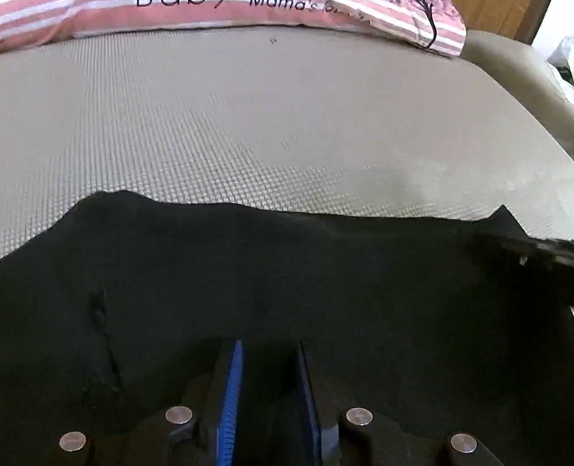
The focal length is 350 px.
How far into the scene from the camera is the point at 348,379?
0.423 feet

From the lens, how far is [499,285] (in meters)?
0.175

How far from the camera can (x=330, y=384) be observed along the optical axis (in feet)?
0.297

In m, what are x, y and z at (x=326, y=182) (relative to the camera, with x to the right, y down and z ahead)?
(0.023, -0.030, 0.203)

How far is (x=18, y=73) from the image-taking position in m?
0.214

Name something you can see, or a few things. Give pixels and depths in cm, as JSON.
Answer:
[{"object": "black pants", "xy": [319, 284], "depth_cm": 14.9}, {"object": "pink striped pillow", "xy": [206, 1], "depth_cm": 28.4}, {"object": "grey bed mattress", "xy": [206, 131], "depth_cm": 20.8}]

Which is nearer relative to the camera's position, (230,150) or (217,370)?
(217,370)

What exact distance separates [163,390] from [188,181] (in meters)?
0.109

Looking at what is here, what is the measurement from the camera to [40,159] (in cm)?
16.5

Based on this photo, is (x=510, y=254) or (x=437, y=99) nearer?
(x=510, y=254)

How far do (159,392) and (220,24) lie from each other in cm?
34.7

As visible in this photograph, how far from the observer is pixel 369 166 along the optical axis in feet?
0.733

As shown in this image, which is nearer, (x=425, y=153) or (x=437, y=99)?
(x=425, y=153)

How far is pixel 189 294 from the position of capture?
0.130m

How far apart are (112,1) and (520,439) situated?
0.445 m

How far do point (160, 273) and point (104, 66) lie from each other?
215mm

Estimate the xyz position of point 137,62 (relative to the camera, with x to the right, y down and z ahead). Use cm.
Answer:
(-12.2, -14.5, 24.8)

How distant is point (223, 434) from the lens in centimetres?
7.0
